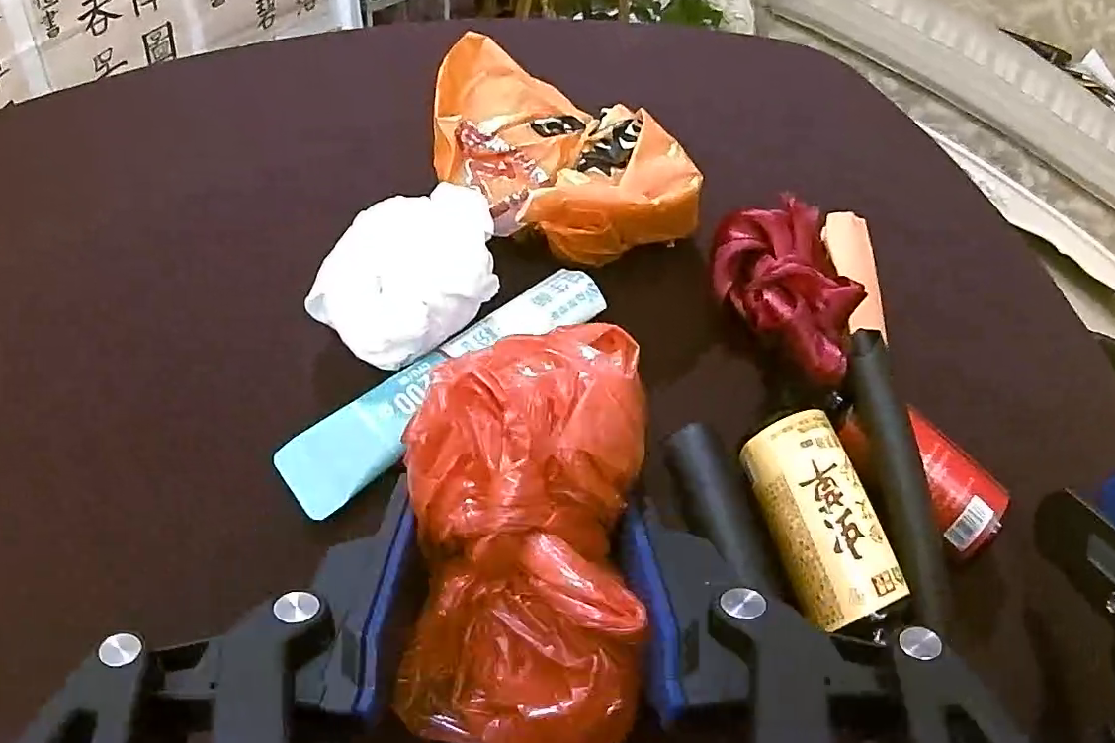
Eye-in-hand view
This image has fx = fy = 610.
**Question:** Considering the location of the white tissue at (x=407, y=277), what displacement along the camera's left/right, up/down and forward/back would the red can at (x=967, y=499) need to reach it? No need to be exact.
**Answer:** Left: 13 centimetres; up: 5 centimetres; forward: 3 centimetres.

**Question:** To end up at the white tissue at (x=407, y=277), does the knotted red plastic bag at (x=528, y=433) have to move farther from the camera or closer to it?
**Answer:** Farther.

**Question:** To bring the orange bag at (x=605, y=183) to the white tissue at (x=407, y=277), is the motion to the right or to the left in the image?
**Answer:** Left.

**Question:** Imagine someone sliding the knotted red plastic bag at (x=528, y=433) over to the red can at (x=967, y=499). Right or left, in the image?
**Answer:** Right.

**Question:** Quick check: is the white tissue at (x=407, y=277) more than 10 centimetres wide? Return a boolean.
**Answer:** False

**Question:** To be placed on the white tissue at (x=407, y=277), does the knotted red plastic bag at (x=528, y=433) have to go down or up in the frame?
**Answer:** Up.

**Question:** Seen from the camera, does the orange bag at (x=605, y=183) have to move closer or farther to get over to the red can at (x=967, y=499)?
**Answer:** Closer.

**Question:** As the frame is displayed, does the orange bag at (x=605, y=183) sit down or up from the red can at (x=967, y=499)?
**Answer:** Up.

